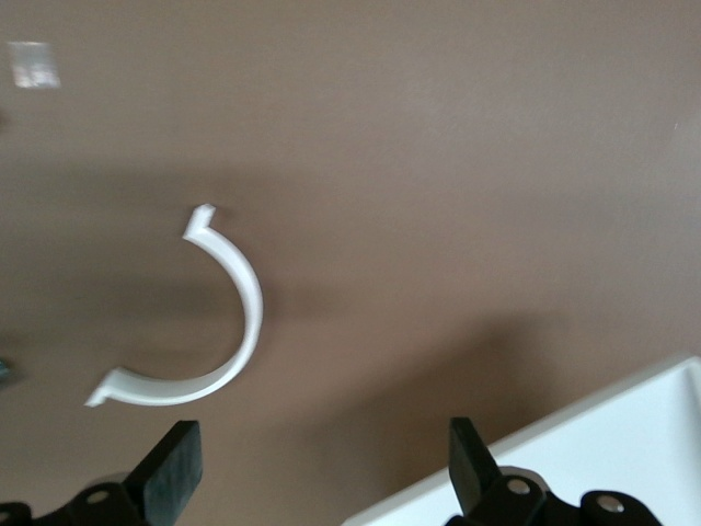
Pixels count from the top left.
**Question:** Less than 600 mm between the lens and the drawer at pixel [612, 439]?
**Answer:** yes

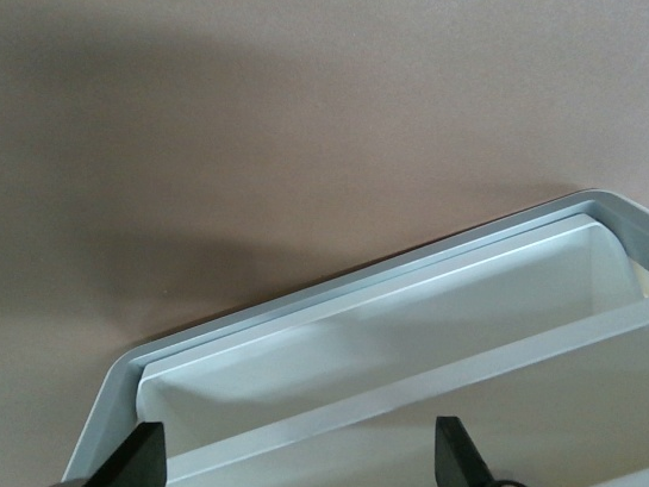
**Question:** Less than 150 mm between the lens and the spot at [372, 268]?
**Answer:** no

